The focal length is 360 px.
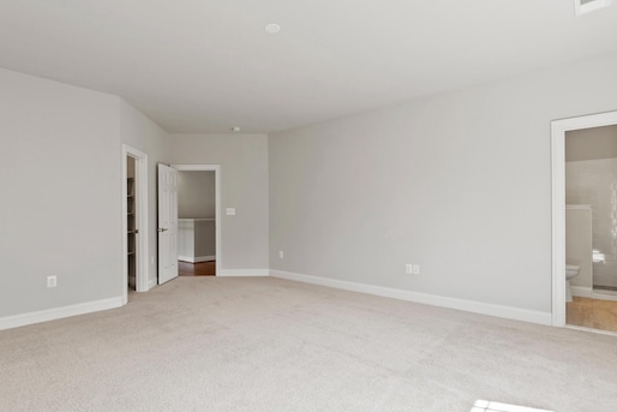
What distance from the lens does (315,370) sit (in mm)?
2483

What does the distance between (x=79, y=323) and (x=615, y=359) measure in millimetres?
4765

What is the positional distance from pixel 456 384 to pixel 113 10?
11.4 feet

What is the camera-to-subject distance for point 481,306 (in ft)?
13.4

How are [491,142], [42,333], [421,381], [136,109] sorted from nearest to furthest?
[421,381], [42,333], [491,142], [136,109]

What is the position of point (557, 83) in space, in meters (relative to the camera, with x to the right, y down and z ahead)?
(2.44, -1.19, 3.71)

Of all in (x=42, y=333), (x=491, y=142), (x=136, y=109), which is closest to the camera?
(x=42, y=333)

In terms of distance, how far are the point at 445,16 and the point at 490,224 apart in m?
2.30

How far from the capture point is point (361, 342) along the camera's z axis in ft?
10.1

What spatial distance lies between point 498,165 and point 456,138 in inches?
22.5

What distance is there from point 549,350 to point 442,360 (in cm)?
98

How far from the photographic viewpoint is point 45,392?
6.85 ft

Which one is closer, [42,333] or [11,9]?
[11,9]

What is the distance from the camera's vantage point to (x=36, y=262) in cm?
361

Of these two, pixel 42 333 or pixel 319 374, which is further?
pixel 42 333

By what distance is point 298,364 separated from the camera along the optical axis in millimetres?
2580

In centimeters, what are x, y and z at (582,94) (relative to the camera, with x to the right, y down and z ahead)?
(259, -105, 359)

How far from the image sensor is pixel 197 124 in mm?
5714

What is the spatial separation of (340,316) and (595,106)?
10.4ft

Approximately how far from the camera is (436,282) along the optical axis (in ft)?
14.6

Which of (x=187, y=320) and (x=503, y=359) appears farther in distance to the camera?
(x=187, y=320)

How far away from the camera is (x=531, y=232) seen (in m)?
3.80

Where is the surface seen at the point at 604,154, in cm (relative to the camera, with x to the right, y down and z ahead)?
(397, -68, 507)
